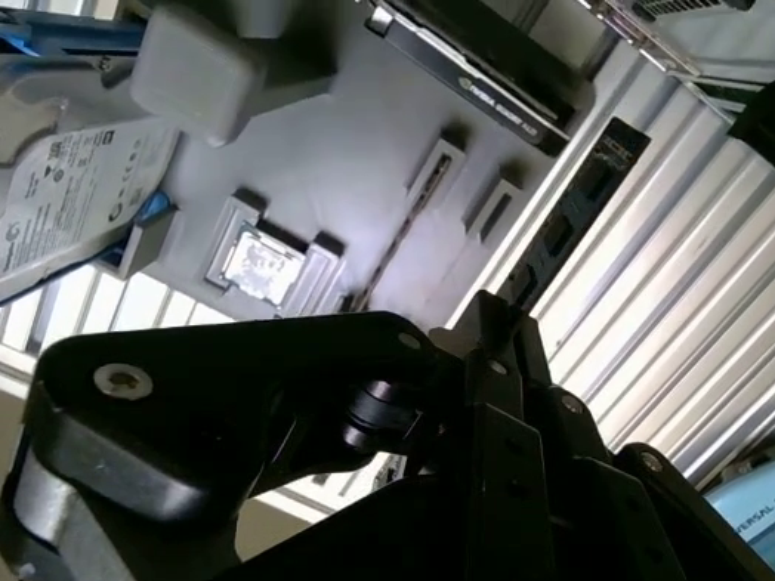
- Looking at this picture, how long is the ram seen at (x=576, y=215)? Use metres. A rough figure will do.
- I'd put the ram seen at (x=576, y=215) at 0.05m.
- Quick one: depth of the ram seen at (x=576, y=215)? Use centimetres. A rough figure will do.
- It's 15cm away.
